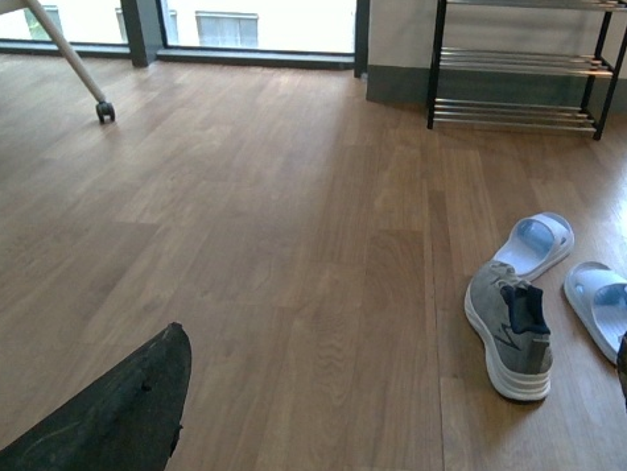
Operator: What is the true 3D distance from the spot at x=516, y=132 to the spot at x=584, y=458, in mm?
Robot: approximately 1097mm
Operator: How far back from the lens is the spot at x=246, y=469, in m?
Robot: approximately 0.644m
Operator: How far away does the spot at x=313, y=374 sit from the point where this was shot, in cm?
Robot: approximately 75.9cm
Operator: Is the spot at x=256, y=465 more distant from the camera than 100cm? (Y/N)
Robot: N
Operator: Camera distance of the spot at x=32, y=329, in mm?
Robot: approximately 870mm
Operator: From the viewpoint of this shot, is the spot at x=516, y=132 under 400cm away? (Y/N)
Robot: Y
